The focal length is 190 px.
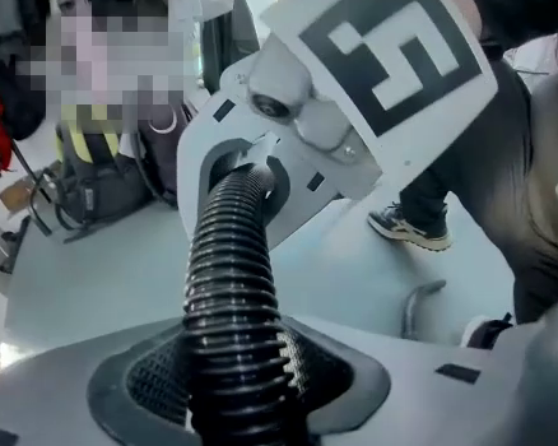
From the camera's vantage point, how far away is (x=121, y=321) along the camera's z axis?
349 millimetres

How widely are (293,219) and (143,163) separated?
0.636 metres

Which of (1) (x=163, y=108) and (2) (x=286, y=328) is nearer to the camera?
(2) (x=286, y=328)

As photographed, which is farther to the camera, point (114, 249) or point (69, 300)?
point (114, 249)

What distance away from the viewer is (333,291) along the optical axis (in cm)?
50.8

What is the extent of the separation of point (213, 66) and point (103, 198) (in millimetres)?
849

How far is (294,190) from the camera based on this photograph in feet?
0.374

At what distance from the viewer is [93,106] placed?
15.20 inches

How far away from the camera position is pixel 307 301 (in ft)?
1.572

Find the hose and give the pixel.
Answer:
(237, 321)

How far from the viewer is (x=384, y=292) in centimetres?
51.7

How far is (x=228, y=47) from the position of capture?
746 mm

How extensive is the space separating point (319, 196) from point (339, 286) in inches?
18.44

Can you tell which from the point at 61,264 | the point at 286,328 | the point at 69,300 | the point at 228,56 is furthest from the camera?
the point at 228,56

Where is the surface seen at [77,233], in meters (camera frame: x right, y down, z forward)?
(-0.761, 0.041, 0.494)

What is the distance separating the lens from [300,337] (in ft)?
0.304

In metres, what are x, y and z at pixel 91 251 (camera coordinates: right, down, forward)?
(-0.628, 0.099, 0.463)

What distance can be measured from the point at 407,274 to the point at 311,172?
0.633 metres
